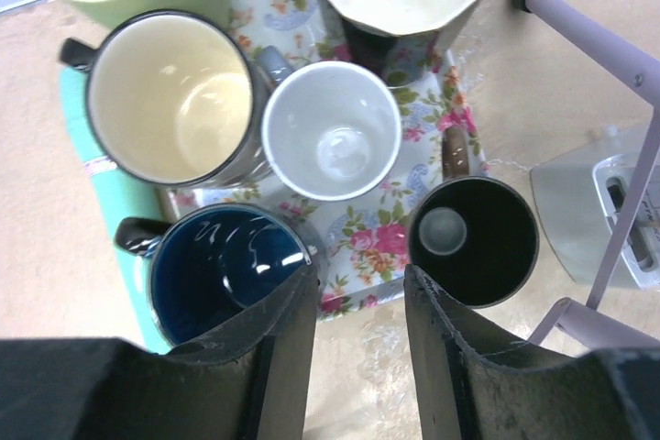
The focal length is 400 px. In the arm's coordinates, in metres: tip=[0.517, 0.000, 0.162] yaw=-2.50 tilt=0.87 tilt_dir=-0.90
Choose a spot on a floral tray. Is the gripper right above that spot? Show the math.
Floral tray: pixel (360, 225)
Where the gripper would land: (366, 273)
Gap right in the image ≈ -0.005 m
Gap up in the image ≈ 0.035 m
Image right, in the arm's axes = (cos(yaw), sin(yaw)) = (cos(-2.50), sin(-2.50)) = (-0.801, -0.598)
Image up, in the arm's axes = (-sin(yaw), cos(yaw)) = (0.598, -0.801)
Move = gap right · image right + gap up · image up = -0.005 · (-0.801, -0.598) + 0.035 · (0.598, -0.801) = (0.025, -0.025) m
Goal = tip + move = (0.517, 0.000) + (0.025, -0.025) = (0.542, -0.025) m
Distance to move = √(0.025² + (-0.025)²) = 0.035 m
Lined up (within 0.02 m)? 0.035 ≥ 0.02, so no
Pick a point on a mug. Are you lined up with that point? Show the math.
Mug: pixel (228, 252)
Where the gripper would land: (366, 273)
Gap right in the image ≈ -0.097 m
Gap up in the image ≈ 0.015 m
Image right, in the arm's axes = (cos(yaw), sin(yaw)) = (cos(-2.50), sin(-2.50)) = (-0.801, -0.598)
Image up, in the arm's axes = (-sin(yaw), cos(yaw)) = (0.598, -0.801)
Move = gap right · image right + gap up · image up = -0.097 · (-0.801, -0.598) + 0.015 · (0.598, -0.801) = (0.087, 0.046) m
Goal = tip + move = (0.517, 0.000) + (0.087, 0.046) = (0.604, 0.046) m
Distance to move = √(0.087² + 0.046²) = 0.098 m
Lined up (within 0.02 m)? 0.098 ≥ 0.02, so no
